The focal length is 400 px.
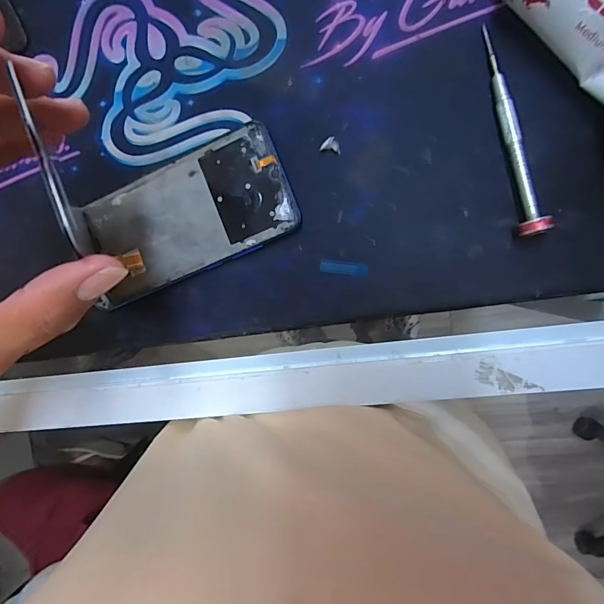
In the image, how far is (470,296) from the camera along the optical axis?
0.803 feet

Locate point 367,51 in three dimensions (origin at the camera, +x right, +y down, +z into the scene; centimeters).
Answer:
(4.0, -15.3, 24.6)

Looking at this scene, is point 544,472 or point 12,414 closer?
point 12,414

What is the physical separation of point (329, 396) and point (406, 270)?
9.5cm

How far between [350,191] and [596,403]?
4.467ft

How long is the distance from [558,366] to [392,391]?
98 mm

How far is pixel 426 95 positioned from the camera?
24.3cm

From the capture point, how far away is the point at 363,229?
25.2 centimetres

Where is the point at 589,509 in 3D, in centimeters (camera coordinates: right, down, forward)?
(91.8, 66.2, 128.8)

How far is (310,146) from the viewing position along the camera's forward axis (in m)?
0.252

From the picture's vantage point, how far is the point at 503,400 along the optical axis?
113.1 cm

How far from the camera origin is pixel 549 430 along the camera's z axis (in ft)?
4.075

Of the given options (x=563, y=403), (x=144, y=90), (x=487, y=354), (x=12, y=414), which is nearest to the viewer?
(x=487, y=354)

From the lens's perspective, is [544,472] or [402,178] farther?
[544,472]

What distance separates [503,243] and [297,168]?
0.434ft

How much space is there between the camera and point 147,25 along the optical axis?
0.875ft

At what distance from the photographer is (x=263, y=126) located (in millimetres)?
254

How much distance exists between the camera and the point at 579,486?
1.267m

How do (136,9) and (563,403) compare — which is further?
(563,403)

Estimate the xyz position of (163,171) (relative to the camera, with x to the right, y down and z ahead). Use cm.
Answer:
(-9.2, -8.6, 26.7)

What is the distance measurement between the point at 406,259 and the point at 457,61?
0.119 metres

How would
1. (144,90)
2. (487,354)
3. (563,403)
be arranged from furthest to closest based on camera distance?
(563,403), (144,90), (487,354)

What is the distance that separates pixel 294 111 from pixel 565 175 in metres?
0.164
